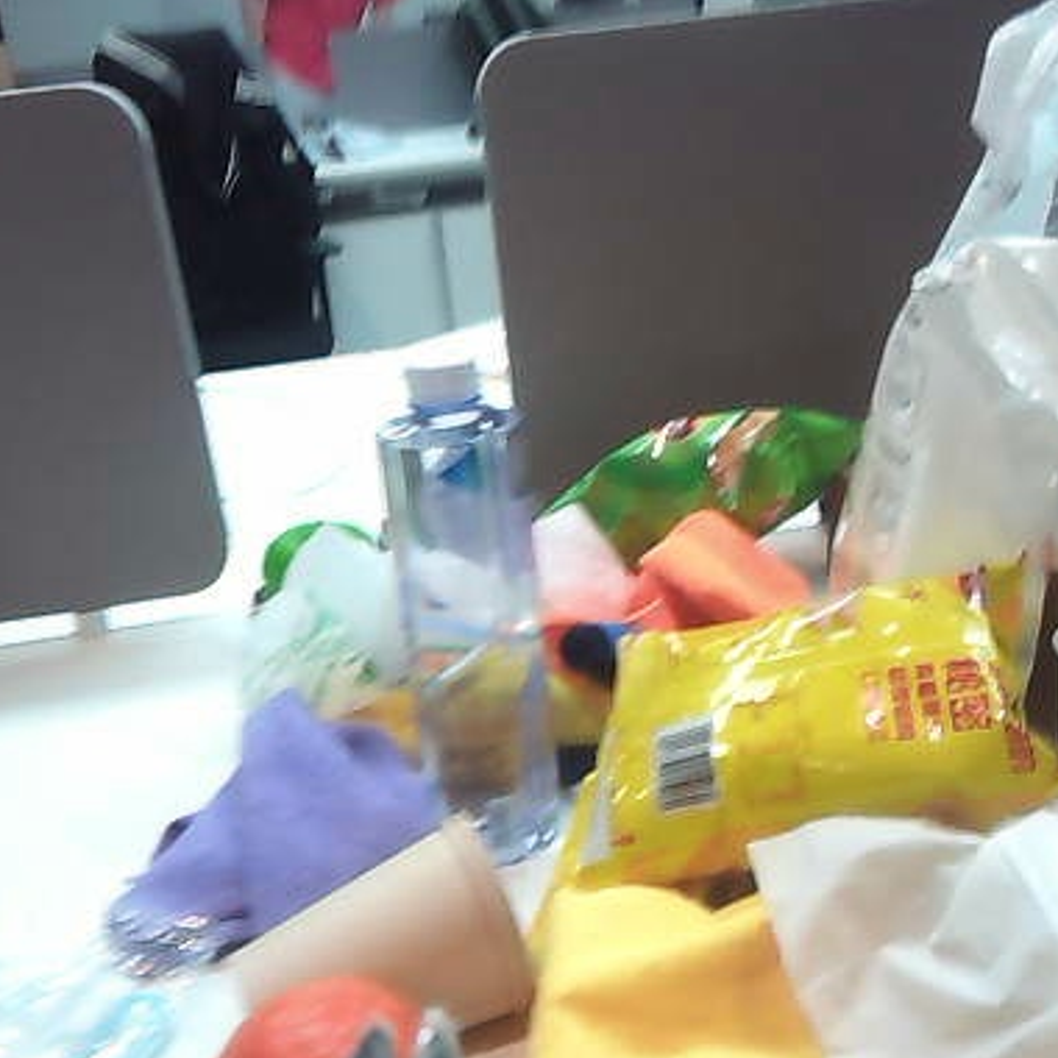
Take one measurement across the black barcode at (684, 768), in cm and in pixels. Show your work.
Real size ~ 3.5 cm
Edge pixels: (681, 721), (688, 807)
Size in pixels = sqrt((688 - 681)**2 + (807 - 721)**2) = 86 px
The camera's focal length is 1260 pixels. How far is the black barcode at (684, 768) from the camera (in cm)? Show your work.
Distance = focal length * real size / size in pixels = 1260 * 3.5 / 86 = 51.3 cm
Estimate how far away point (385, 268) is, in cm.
363.7
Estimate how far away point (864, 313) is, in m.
0.831
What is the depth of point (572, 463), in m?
0.843
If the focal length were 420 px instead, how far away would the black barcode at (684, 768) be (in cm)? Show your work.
Distance = focal length * real size / size in pixels = 420 * 3.5 / 86 = 17.1 cm
